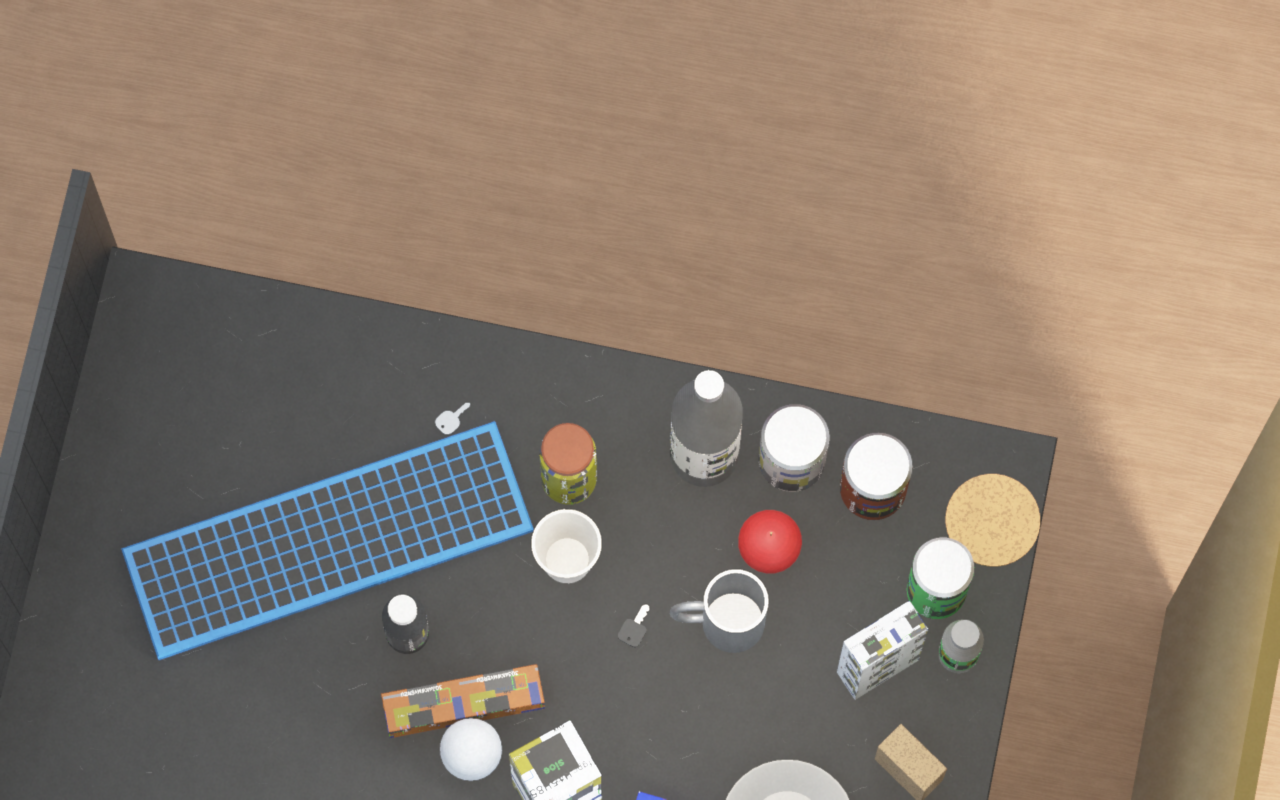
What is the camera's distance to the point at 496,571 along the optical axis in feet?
17.056

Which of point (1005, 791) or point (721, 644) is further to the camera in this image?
point (1005, 791)

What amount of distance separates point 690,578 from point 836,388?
887mm

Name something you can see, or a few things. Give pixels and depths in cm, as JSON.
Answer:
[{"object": "mug", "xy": [729, 611], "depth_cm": 518.4}, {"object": "bottle", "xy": [960, 646], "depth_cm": 507.1}]

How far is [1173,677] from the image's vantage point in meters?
5.615

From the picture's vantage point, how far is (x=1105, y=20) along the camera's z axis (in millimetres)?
6162

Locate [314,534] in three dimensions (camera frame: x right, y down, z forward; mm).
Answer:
(-357, 148, 5191)

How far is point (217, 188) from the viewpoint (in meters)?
6.100

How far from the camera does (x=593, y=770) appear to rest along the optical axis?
494.9cm

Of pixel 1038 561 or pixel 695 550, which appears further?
pixel 1038 561

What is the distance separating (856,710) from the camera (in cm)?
516.1

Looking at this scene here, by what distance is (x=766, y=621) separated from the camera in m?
5.186

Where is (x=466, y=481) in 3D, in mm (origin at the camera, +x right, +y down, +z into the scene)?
(-191, 90, 5206)

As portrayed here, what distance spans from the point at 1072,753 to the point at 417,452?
1.122 metres

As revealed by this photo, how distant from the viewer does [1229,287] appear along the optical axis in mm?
6072

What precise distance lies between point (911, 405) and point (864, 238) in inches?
9.02

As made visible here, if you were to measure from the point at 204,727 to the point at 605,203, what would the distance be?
120.3cm
